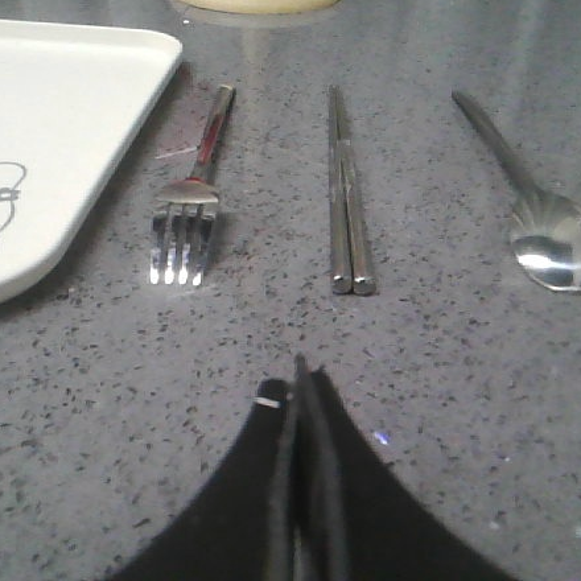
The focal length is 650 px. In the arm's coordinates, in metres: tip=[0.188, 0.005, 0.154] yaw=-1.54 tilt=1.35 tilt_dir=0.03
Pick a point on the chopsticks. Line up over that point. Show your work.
Chopsticks: pixel (346, 198)
Where the gripper would land: (305, 574)
Error right in the image ≈ 0.021 m
Error up in the image ≈ 0.156 m
Image right, in the arm's axes = (cos(yaw), sin(yaw)) = (cos(-1.54), sin(-1.54)) = (0.031, -1.000)
Image up, in the arm's axes = (-sin(yaw), cos(yaw)) = (1.000, 0.031)
Move = error right × image right + error up × image up = 0.021 × (0.031, -1.000) + 0.156 × (1.000, 0.031) = (0.157, -0.016) m
Target = tip + move = (0.188, 0.005) + (0.157, -0.016) = (0.345, -0.011) m
Length of the move = √(0.157² + (-0.016)²) = 0.158 m
Already lined up (within 0.02 m)? 0.158 ≥ 0.02, so no
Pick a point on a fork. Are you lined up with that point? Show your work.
Fork: pixel (193, 198)
Where the gripper would land: (305, 574)
Error right in the image ≈ -0.039 m
Error up in the image ≈ 0.132 m
Image right, in the arm's axes = (cos(yaw), sin(yaw)) = (cos(-1.54), sin(-1.54)) = (0.031, -1.000)
Image up, in the arm's axes = (-sin(yaw), cos(yaw)) = (1.000, 0.031)
Move = error right × image right + error up × image up = -0.039 × (0.031, -1.000) + 0.132 × (1.000, 0.031) = (0.131, 0.043) m
Target = tip + move = (0.188, 0.005) + (0.131, 0.043) = (0.319, 0.048) m
Length of the move = √(0.131² + 0.043²) = 0.138 m
Lined up (within 0.02 m)? 0.138 ≥ 0.02, so no
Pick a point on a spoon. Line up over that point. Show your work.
Spoon: pixel (542, 206)
Where the gripper would land: (305, 574)
Error right in the image ≈ 0.102 m
Error up in the image ≈ 0.157 m
Image right, in the arm's axes = (cos(yaw), sin(yaw)) = (cos(-1.54), sin(-1.54)) = (0.031, -1.000)
Image up, in the arm's axes = (-sin(yaw), cos(yaw)) = (1.000, 0.031)
Move = error right × image right + error up × image up = 0.102 × (0.031, -1.000) + 0.157 × (1.000, 0.031) = (0.160, -0.097) m
Target = tip + move = (0.188, 0.005) + (0.160, -0.097) = (0.348, -0.092) m
Length of the move = √(0.160² + (-0.097)²) = 0.187 m
Already lined up (within 0.02 m)? 0.187 ≥ 0.02, so no
